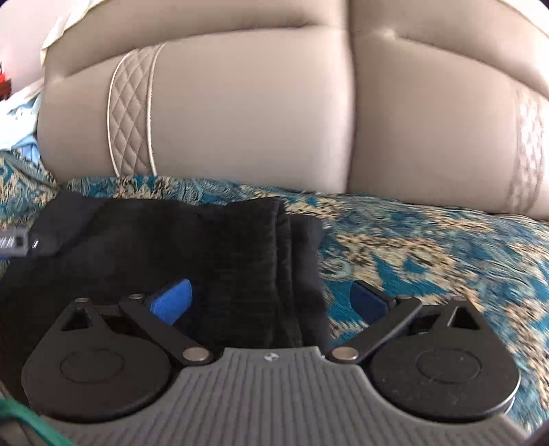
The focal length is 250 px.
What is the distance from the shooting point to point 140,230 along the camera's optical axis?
7.21 inches

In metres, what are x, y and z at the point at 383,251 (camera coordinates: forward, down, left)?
(0.214, 0.029, -0.100)

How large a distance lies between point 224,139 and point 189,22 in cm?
21.6

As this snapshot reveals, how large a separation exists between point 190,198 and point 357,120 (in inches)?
9.77

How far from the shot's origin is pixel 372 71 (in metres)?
0.296

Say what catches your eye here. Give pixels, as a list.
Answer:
- pants (192,247)

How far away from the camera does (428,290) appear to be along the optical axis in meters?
0.171

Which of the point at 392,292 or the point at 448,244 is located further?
the point at 448,244

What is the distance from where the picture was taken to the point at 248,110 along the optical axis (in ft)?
1.026

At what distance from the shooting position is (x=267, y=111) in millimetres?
313

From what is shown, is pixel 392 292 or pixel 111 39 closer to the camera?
pixel 392 292

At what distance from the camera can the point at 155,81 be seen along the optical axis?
0.997ft

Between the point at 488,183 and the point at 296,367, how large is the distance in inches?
16.38

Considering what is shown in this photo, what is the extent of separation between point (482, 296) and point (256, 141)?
1.022ft

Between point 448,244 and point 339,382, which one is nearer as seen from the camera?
point 339,382

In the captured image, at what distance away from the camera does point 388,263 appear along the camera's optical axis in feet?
0.654

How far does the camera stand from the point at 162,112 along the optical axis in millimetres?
316

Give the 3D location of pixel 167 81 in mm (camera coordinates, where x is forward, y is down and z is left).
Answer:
(304, -194, 147)
